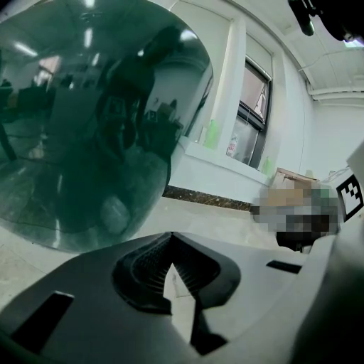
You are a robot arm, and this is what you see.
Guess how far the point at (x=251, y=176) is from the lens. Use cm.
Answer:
92.5 centimeters, roughly.
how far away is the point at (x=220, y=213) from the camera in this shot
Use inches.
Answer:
Estimated at 30.9 inches.
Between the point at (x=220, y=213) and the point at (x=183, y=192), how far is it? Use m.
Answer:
0.321 meters or so.
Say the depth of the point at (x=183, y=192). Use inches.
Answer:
Maybe 30.6 inches.
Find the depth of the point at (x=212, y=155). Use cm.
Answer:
I'd estimate 75.6 centimeters.
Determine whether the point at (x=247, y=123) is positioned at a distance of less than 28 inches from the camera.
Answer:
no
